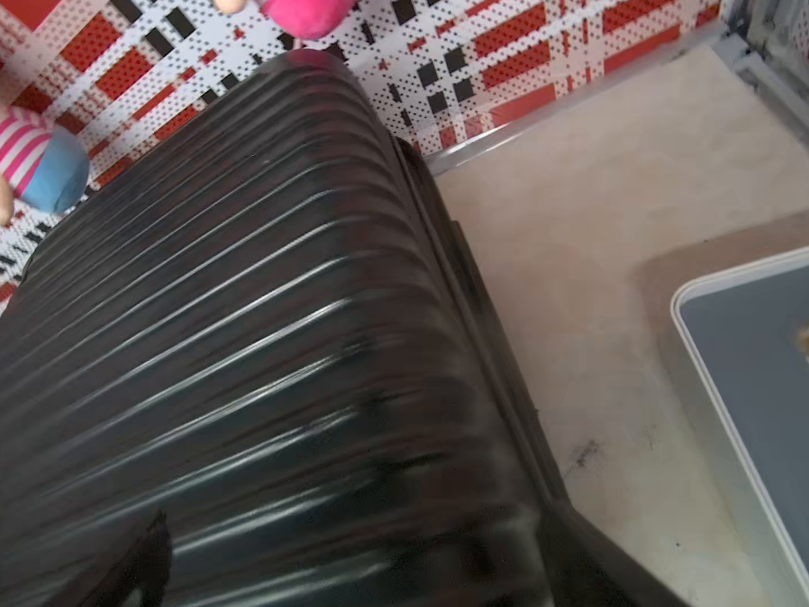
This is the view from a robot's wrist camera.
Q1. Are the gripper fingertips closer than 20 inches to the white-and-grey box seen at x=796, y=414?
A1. yes

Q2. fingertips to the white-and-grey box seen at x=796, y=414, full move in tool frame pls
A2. 8.7 inches right, then 1.3 inches down, then 3.6 inches forward

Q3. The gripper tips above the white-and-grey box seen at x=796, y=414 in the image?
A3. no

